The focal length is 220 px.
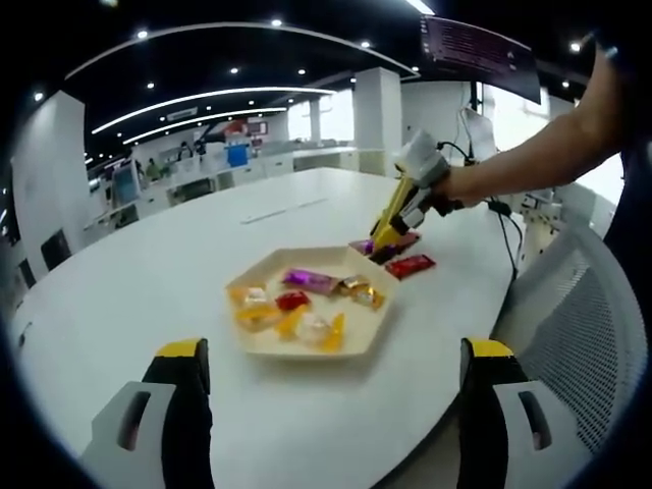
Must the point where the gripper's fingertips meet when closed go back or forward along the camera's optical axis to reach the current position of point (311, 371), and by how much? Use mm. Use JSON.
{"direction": "forward", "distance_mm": 65}

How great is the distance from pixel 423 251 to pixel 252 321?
0.318 metres

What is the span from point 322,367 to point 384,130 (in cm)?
451.9

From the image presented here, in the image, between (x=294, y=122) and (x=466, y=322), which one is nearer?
(x=466, y=322)

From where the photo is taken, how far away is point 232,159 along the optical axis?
2181mm

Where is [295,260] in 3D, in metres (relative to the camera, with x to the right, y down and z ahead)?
(-0.060, 0.019, 0.342)

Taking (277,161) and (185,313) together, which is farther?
(277,161)

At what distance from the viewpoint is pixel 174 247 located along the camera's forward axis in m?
0.450

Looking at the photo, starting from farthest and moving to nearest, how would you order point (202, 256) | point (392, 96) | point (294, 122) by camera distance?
point (294, 122), point (392, 96), point (202, 256)

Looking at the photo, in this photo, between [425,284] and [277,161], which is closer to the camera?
[425,284]

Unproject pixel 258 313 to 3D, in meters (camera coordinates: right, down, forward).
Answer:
(-0.088, 0.076, 0.233)

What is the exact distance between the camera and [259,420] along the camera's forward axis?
137 mm

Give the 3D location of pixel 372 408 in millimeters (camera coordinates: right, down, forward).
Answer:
(34, 141, 150)

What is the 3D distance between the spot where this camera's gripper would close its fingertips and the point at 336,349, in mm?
90

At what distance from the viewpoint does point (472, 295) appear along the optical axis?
0.870ft

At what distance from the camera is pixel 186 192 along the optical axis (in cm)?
269.2

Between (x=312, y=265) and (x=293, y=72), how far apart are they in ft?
17.505

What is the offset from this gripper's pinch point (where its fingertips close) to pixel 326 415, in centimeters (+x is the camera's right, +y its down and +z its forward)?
(-0.4, 9.5, 2.2)

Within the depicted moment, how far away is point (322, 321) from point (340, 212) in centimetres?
40.7

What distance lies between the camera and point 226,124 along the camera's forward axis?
5.159 m

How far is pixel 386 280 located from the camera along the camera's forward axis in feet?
0.903

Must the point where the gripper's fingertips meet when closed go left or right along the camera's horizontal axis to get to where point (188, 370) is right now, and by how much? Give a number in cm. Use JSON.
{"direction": "left", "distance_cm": 5.6}

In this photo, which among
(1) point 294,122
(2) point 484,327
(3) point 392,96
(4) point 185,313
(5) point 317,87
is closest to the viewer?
(2) point 484,327

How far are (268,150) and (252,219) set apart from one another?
4.089 meters

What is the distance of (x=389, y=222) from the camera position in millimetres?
341

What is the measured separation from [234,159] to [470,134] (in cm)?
236.5

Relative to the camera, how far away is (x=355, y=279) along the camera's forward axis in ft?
0.979
